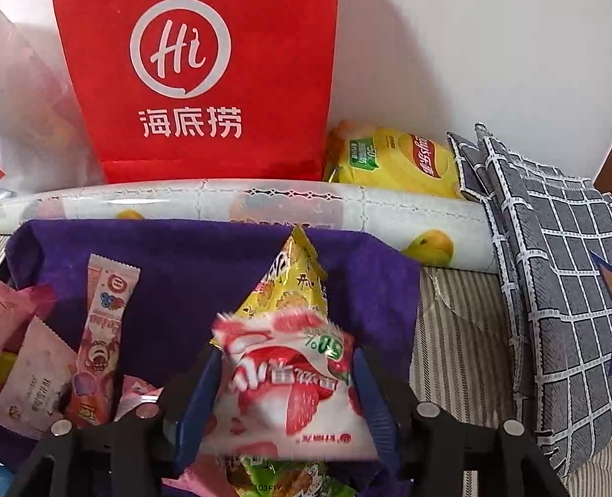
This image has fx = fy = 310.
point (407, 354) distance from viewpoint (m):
0.176
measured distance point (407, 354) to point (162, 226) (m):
0.199
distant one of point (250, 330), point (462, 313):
point (462, 313)
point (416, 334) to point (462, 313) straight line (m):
0.051
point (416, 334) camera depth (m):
0.213
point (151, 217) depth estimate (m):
0.219
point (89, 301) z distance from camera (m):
0.164
